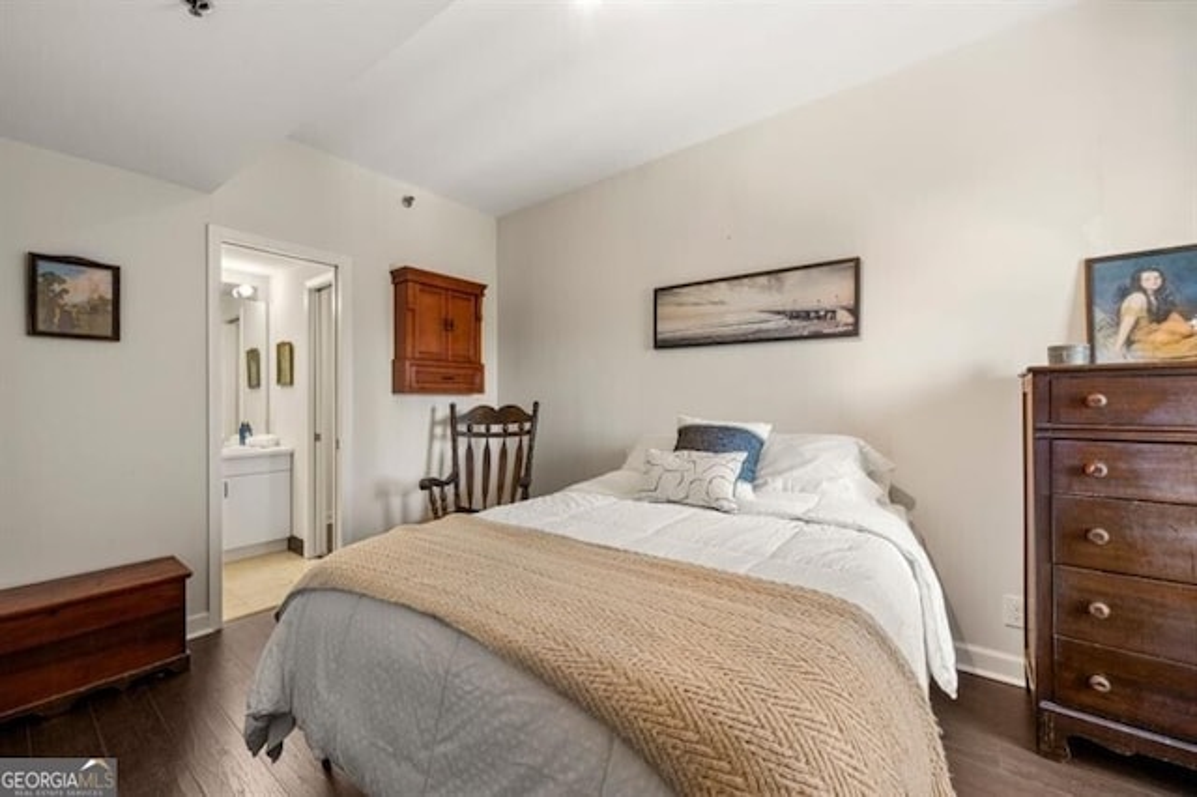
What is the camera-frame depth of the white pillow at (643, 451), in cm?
278.8
